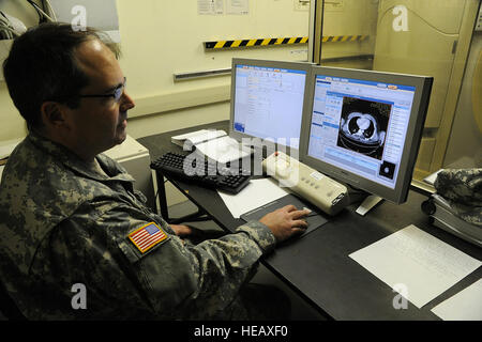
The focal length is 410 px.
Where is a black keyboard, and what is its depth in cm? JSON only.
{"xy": [202, 172], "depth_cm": 148.8}
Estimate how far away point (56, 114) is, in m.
0.976
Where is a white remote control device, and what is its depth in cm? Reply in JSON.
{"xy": [307, 183], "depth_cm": 133.3}
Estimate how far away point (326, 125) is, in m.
1.336
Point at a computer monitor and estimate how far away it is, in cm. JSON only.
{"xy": [365, 127], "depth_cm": 122.4}
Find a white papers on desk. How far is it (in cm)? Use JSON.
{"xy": [253, 196], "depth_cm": 138.3}
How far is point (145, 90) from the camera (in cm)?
225.7
